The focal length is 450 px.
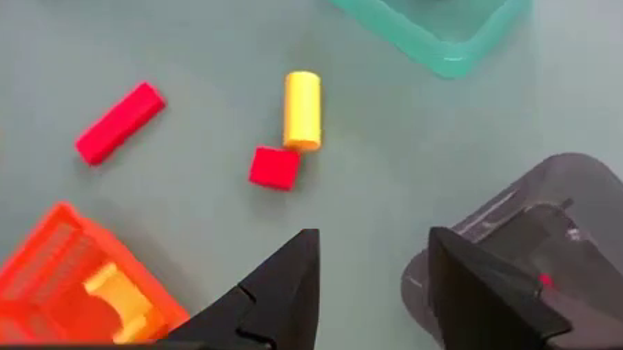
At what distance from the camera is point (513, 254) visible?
315mm

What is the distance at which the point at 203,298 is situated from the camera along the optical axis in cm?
37.3

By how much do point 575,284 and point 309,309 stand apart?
284mm

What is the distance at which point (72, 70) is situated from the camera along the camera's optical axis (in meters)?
0.484

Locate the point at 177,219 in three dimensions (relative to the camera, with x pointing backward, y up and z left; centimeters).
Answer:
(-40.0, -3.9, 11.6)

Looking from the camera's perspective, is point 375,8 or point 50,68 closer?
point 375,8

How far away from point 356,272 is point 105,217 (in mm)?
238

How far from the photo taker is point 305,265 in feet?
0.276

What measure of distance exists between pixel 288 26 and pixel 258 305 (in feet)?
1.283

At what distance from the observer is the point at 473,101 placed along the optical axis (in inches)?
13.99

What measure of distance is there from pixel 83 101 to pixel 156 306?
0.816 feet

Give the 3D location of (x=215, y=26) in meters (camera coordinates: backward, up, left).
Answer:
(-0.450, 0.146, 0.093)

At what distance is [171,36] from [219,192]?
0.178 metres

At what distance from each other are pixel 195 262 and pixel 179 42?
22.0 cm

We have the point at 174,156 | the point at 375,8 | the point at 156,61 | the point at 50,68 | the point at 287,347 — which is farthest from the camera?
the point at 50,68

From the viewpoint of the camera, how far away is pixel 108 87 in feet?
1.525

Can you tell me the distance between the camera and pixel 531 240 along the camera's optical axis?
0.314 m

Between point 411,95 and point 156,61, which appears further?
point 156,61

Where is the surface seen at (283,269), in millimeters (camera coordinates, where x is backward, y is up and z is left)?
(-82, -17, 5)

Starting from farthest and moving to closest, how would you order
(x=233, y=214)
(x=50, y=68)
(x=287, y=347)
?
(x=50, y=68) > (x=233, y=214) > (x=287, y=347)

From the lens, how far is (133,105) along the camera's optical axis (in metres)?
0.433

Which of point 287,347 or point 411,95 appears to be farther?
point 411,95

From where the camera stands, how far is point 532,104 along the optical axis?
1.119 feet
